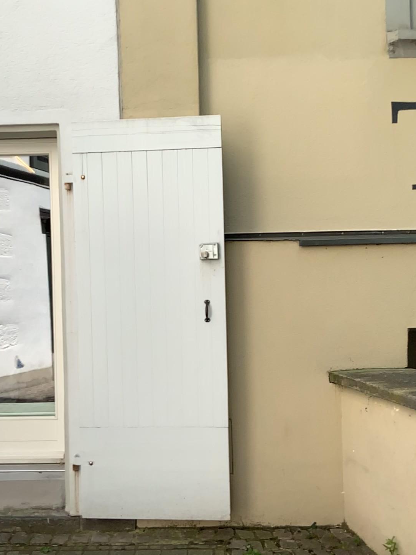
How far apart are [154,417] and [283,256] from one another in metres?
1.08

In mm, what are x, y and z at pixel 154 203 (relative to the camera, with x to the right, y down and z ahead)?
(-272, -372, 3112)

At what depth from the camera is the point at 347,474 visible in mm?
3224

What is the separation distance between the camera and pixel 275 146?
3379mm

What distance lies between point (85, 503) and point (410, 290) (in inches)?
81.2

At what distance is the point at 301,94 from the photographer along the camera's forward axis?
338 cm

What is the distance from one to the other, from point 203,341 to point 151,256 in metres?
0.51

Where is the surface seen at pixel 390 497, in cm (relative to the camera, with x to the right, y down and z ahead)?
(84, 101, 281)

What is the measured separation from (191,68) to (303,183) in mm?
860

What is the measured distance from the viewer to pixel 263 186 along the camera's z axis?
338cm

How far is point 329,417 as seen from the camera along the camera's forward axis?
3284 mm

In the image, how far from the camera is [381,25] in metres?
3.41

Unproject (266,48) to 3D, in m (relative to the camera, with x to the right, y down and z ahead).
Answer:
(0.32, -1.25, 3.37)

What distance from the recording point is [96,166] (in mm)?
3134

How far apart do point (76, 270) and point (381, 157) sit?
5.82 feet

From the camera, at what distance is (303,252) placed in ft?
10.8

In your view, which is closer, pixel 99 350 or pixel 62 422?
pixel 99 350

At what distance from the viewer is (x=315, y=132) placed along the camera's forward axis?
3.39 meters

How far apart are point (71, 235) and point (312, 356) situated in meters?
1.43

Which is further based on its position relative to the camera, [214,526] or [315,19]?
[315,19]
